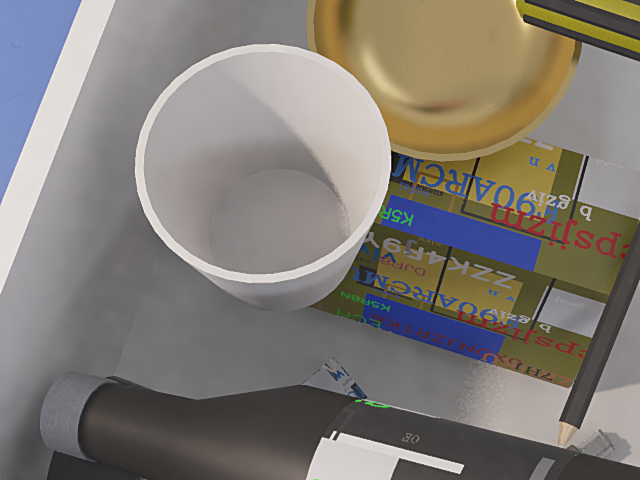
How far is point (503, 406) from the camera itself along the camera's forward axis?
26.17 inches

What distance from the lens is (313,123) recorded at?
0.54m

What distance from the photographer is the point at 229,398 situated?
47.1 cm

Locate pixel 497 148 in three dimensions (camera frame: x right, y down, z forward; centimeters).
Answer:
(7.3, -3.8, 57.7)

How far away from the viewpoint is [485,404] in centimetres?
66.5

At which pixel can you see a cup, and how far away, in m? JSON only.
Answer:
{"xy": [265, 172], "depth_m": 0.578}

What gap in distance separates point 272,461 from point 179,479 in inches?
1.74

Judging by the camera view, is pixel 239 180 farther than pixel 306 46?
No

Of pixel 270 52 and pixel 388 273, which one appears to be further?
pixel 388 273

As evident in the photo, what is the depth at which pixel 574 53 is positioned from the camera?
0.58m

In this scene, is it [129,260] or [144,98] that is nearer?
[144,98]

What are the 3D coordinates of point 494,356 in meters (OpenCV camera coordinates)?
(0.081, 0.054, 0.647)

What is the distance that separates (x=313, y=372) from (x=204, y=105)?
0.19 meters

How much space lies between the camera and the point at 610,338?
1.823 feet

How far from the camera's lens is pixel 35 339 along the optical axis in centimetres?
51.8

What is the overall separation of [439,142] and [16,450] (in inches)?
8.41

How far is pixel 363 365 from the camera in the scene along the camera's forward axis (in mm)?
671

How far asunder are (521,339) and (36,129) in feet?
0.83
